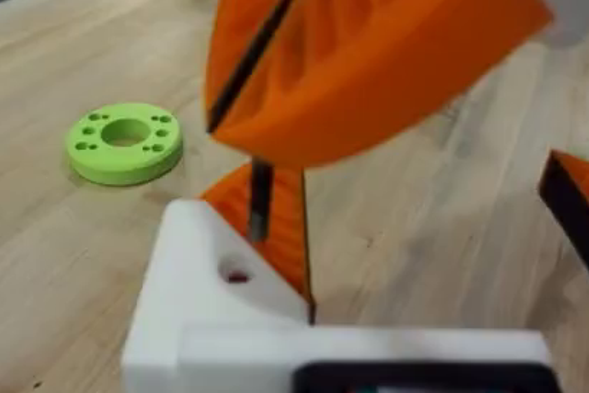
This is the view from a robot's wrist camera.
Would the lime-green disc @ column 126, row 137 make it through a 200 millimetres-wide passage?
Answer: Yes.
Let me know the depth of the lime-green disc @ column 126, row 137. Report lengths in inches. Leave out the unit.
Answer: 17.5
